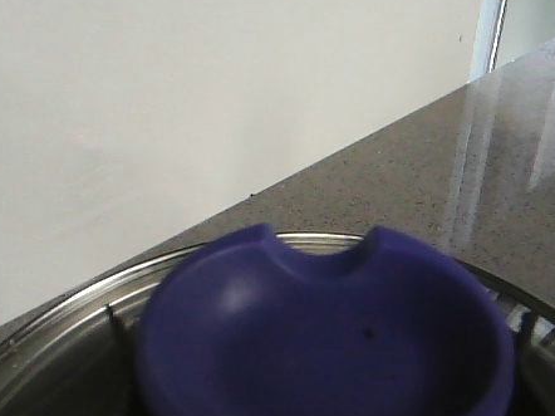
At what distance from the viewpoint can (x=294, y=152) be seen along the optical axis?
554 millimetres

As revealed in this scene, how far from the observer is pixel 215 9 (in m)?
0.425

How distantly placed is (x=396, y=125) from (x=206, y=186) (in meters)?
0.241

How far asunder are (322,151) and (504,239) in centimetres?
18.7

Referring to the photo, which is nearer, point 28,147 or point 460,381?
point 460,381

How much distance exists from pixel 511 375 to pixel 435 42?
60.8 centimetres

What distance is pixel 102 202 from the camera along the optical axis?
1.419 ft

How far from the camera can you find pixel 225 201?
0.517 metres

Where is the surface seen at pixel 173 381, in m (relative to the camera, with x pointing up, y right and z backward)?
(-0.023, -0.013, -0.084)

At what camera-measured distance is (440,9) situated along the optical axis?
0.617m

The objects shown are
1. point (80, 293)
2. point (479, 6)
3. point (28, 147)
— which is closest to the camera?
point (80, 293)

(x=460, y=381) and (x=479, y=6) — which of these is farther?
(x=479, y=6)

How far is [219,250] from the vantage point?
10.2 centimetres

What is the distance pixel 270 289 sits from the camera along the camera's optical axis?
0.331ft

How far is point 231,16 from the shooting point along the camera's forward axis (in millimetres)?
437

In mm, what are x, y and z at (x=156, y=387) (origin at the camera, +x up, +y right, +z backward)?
(-22, -15, -80)

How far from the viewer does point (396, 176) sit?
0.560 metres

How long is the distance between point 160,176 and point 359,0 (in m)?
0.231

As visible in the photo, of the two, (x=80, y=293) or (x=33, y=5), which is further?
(x=33, y=5)

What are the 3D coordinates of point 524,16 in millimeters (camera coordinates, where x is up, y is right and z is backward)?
(473, 611, -1481)

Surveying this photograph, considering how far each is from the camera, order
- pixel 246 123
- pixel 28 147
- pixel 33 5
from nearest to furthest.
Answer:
pixel 33 5 → pixel 28 147 → pixel 246 123

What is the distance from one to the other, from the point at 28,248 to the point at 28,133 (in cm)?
7.8

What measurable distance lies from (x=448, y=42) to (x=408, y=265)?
615 millimetres
